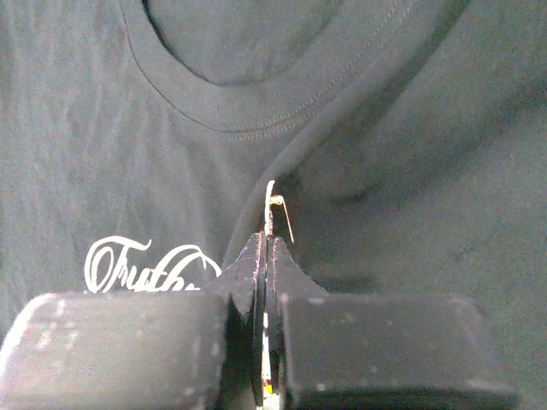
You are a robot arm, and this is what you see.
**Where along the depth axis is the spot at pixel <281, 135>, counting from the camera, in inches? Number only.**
6.6

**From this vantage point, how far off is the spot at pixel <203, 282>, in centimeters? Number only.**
20.5

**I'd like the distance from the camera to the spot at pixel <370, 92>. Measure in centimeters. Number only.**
14.6

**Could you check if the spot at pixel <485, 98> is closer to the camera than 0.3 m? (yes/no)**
Yes.

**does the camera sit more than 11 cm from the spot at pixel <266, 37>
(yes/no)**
Yes.

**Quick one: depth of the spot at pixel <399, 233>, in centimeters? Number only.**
14.8

